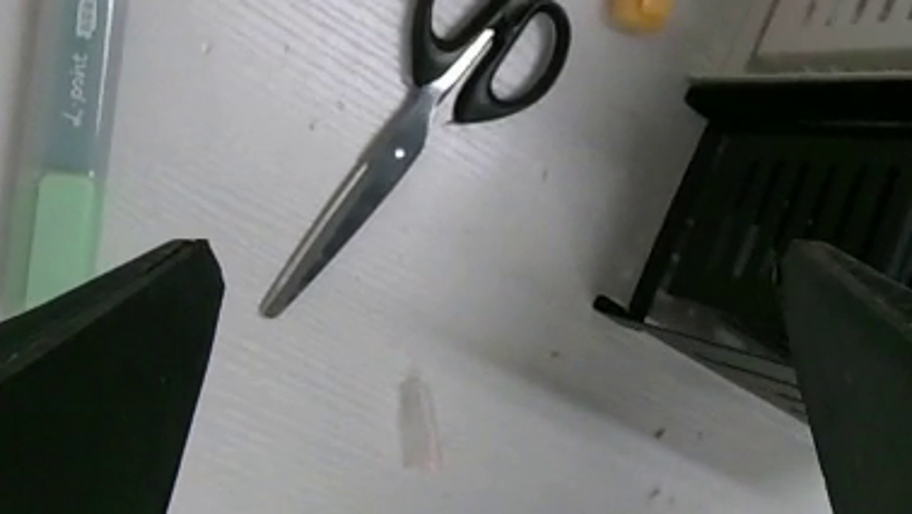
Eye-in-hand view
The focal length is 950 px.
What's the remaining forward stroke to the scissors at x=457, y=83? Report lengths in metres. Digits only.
0.160
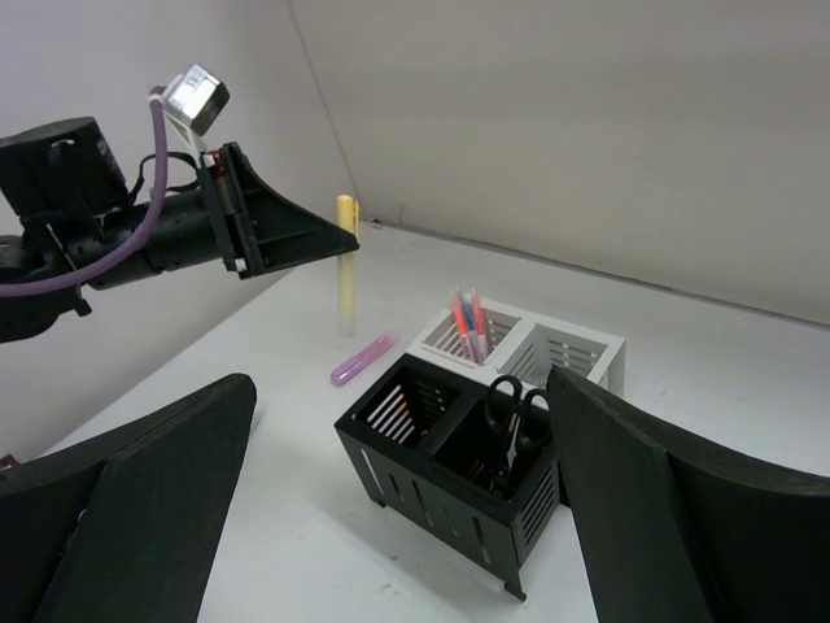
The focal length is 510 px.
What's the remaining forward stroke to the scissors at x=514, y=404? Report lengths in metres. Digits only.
0.130
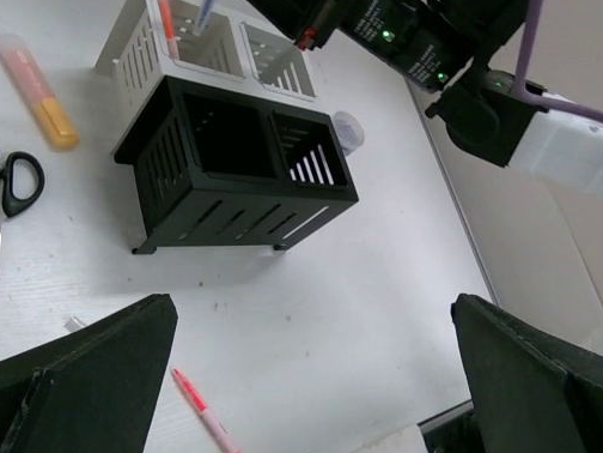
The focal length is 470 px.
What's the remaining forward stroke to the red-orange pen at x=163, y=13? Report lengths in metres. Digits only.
0.336
